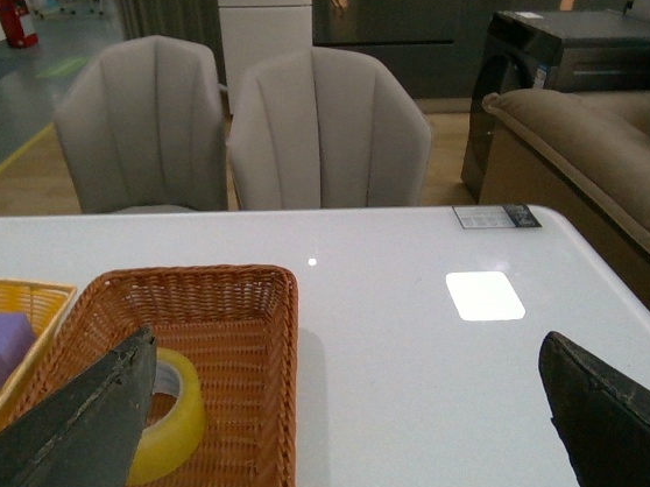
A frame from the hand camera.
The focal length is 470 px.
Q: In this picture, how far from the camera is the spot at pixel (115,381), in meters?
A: Approximately 0.080 m.
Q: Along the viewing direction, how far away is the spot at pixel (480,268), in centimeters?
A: Approximately 70.7 cm.
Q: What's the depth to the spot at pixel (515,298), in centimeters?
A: Approximately 65.0 cm.
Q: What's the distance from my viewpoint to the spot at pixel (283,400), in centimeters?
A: Approximately 40.4 cm.
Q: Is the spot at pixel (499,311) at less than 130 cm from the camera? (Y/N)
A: Y.
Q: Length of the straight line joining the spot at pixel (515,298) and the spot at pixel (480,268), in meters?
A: Approximately 0.075 m.
